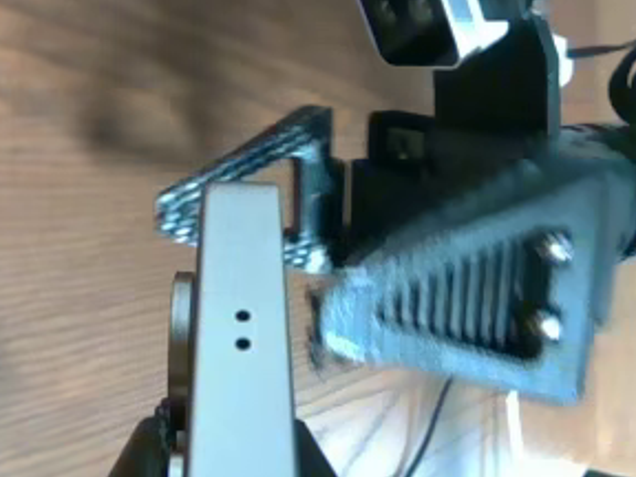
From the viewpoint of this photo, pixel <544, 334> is 7.6 in away.
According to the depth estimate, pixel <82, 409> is 11.0 in from the camera.
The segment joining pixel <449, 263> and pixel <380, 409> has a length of 13.1 in.
